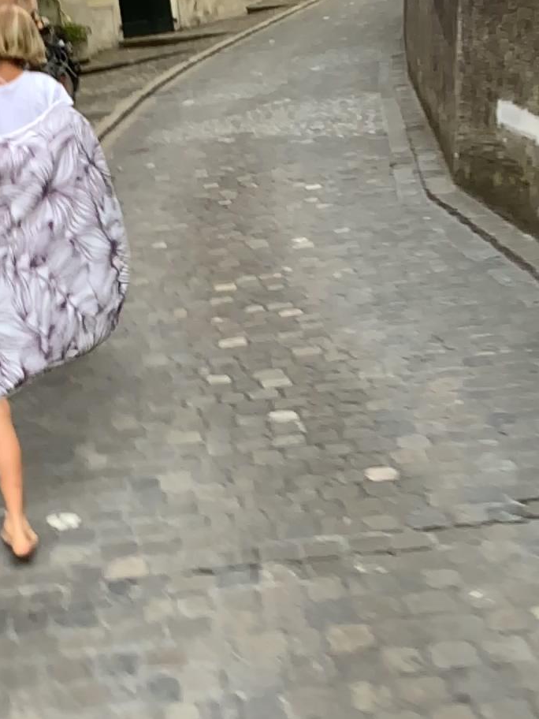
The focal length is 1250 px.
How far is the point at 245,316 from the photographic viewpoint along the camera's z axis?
16.0 ft

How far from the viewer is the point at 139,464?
3636 mm

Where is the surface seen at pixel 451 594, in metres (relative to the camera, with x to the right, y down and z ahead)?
(0.40, 0.51, 2.80)

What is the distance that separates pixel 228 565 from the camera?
9.87ft

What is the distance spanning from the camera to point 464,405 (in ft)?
12.7

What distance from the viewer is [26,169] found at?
311cm

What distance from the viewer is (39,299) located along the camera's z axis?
3.14m

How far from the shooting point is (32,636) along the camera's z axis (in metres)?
2.73

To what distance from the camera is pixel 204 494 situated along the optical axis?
3409 mm

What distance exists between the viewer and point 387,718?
239cm
